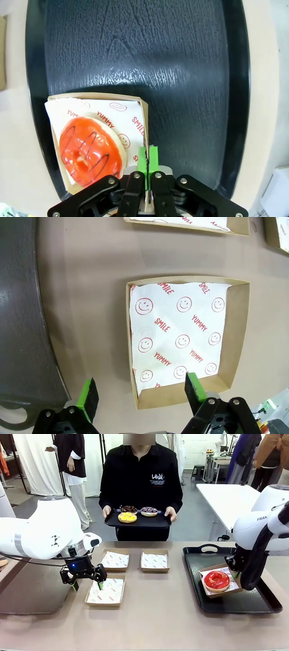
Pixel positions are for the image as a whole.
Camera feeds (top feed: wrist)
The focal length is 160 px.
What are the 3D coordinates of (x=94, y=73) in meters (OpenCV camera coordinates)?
(-0.064, -0.049, 0.199)

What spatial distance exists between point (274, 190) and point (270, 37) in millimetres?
1701

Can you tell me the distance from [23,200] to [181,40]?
48.1cm

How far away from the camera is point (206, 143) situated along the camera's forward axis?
217 millimetres

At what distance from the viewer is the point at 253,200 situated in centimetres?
25.0

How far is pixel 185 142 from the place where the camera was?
0.217 meters

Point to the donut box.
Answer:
(144, 118)

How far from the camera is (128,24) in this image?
0.183 meters

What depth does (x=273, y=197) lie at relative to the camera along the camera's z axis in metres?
1.100

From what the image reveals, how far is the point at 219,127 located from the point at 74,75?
0.208 metres

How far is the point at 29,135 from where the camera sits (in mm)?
235

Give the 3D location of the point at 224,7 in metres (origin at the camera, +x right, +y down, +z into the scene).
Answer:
(0.106, -0.139, 0.169)

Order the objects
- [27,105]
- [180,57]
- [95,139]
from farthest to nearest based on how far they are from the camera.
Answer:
1. [27,105]
2. [180,57]
3. [95,139]

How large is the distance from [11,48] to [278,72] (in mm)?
440

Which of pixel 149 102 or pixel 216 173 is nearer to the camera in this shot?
pixel 149 102

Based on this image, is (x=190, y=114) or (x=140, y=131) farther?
(x=190, y=114)

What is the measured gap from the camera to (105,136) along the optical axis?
0.495ft

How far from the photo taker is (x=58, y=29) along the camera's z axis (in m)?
0.185
